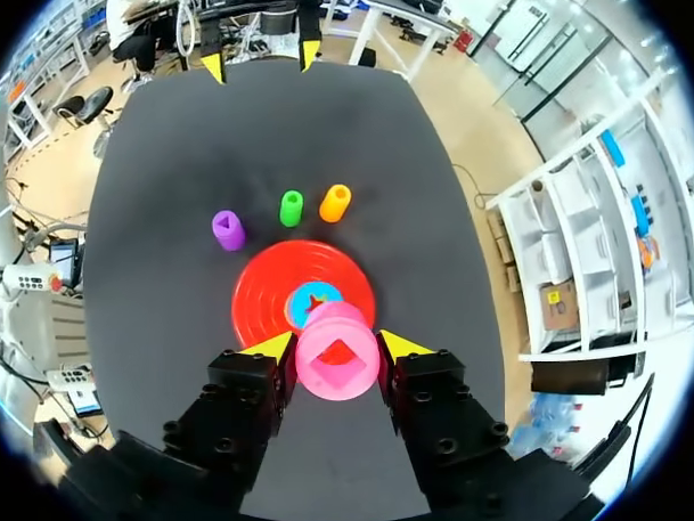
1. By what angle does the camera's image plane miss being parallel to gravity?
70°
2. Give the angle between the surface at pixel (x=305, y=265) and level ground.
4°
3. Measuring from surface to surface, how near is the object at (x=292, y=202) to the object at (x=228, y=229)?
5 cm
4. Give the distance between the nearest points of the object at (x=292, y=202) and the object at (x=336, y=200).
3 cm
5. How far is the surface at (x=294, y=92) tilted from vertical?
90°
